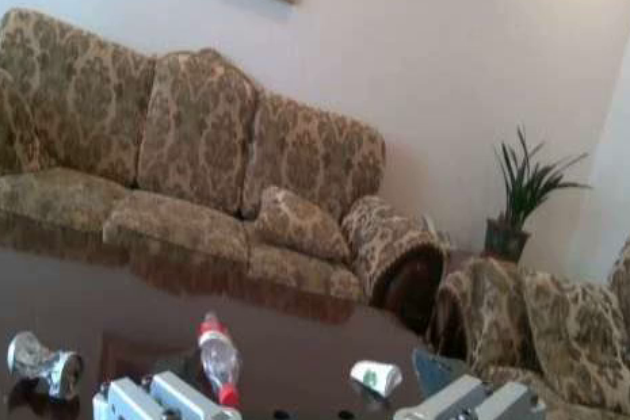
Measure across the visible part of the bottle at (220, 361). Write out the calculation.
Physical size ≈ 15.5 cm
Endpoints: (202, 322), (239, 399)
Size in the image = sqrt((239 - 202)^2 + (399 - 322)^2) = 85 px
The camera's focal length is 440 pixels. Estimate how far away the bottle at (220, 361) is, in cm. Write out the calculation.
Distance from the camera = focal length * physical size / size in the image = 440 * 15.5 / 85 = 80.2 cm
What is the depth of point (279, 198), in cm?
216.6
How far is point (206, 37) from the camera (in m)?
2.588
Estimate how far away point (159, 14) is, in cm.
253.1
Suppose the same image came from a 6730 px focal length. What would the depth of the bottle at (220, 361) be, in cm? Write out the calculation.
Distance from the camera = focal length * physical size / size in the image = 6730 * 15.5 / 85 = 1227.2 cm
